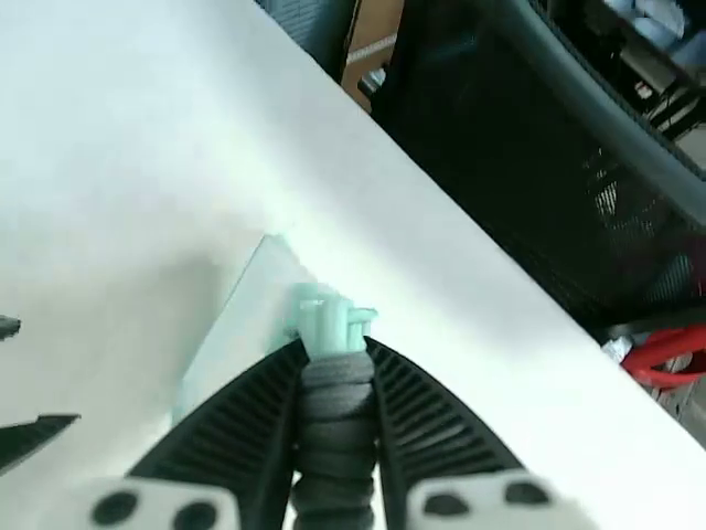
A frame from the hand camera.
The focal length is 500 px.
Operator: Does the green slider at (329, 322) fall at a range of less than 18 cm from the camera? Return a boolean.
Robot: true
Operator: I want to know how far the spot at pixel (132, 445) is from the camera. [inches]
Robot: The depth is 12.5 in.
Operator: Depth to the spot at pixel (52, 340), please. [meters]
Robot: It's roughly 0.327 m from the lens.
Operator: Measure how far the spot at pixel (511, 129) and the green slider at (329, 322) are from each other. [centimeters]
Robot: 42.5 cm
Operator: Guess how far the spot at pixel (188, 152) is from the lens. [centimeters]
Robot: About 42.2 cm from the camera.
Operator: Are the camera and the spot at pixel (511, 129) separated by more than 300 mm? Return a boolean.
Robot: true
